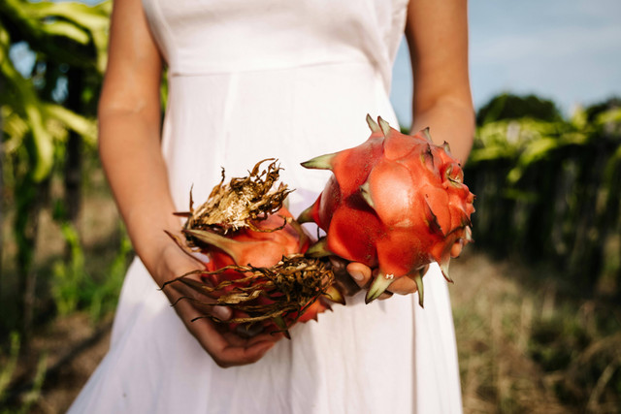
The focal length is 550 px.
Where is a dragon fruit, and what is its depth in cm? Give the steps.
Position in the image: (393, 207)
Edge pixels: (302, 164), (471, 230)
Span in pixels = √((471 − 302)² + (230 − 164)²) = 181 px
Physical span ≈ 12.5 cm
Distance from the camera = focal length × physical span ÷ span in pixels = 550 × 12.5 ÷ 181 = 38.0 cm
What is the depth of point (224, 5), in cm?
52.2
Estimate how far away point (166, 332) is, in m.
0.533
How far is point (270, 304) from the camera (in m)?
0.411
